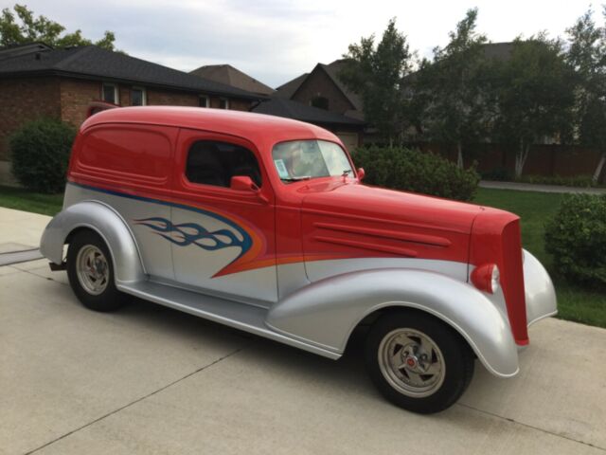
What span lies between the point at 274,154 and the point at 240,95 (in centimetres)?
1891

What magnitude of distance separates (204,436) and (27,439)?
100cm

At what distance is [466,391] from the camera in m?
3.61

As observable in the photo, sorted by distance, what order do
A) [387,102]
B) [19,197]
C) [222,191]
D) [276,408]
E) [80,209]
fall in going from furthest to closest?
1. [387,102]
2. [19,197]
3. [80,209]
4. [222,191]
5. [276,408]

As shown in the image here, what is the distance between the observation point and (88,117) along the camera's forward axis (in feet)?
18.2

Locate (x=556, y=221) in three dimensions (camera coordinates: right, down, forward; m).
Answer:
(3.11, -0.08, 6.07)

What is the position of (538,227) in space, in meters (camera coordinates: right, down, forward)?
(4.99, 0.01, 10.48)

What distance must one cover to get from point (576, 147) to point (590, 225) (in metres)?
23.8

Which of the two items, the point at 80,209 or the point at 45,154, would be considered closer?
the point at 80,209

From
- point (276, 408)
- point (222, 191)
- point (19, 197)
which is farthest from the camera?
point (19, 197)

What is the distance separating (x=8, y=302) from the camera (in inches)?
200

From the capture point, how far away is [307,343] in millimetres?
3566

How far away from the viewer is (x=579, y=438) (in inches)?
120

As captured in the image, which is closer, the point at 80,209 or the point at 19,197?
the point at 80,209

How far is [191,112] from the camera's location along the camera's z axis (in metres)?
4.51

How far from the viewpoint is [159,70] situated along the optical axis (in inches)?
800

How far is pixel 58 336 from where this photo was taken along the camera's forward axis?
4297mm

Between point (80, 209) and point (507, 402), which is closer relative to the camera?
point (507, 402)

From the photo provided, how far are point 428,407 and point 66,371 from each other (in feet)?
8.60

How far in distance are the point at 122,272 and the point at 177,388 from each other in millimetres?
1447

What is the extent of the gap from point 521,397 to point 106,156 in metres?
4.20

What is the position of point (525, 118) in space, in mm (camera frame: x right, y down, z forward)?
(11728, -5752, 26000)

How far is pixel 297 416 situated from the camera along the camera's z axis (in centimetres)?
321
